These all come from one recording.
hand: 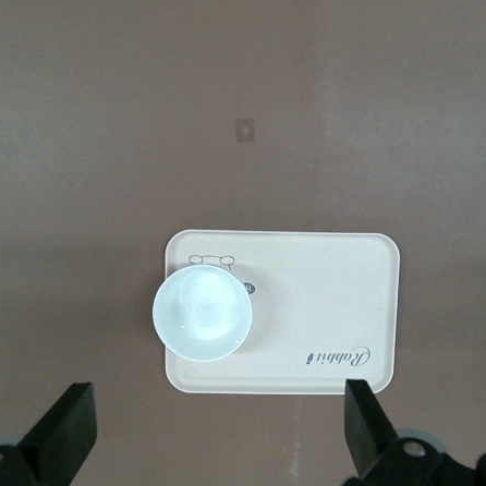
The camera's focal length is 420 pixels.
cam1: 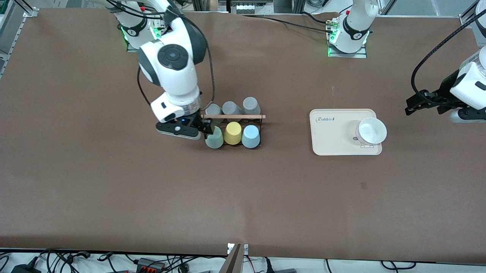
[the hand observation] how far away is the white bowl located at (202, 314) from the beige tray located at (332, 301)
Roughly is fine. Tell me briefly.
Roughly 17 centimetres.

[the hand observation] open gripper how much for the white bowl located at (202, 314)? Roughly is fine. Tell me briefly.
Maybe 12 centimetres.

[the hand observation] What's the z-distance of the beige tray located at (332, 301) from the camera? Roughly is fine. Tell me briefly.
Close to 56 centimetres.

